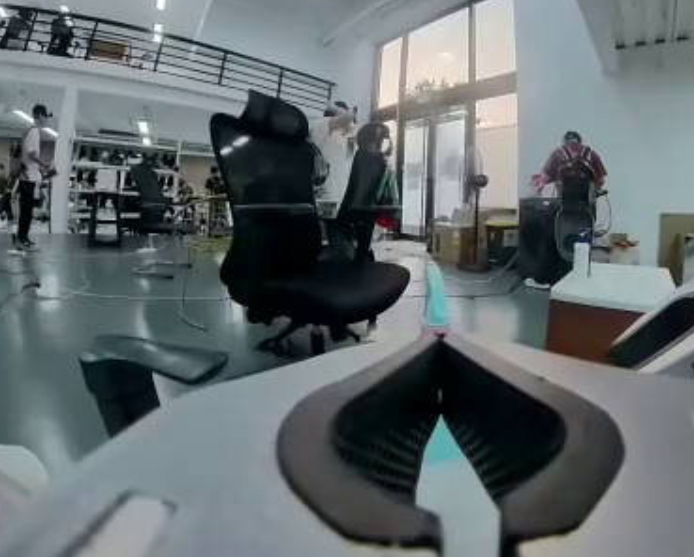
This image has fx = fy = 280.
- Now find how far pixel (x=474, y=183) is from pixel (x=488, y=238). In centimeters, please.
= 71.5
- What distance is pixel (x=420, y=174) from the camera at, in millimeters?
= 4517
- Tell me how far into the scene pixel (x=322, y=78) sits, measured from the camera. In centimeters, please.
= 551.2
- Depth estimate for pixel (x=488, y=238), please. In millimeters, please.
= 3125
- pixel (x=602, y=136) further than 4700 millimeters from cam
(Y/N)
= N
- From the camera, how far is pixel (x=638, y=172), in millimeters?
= 1779
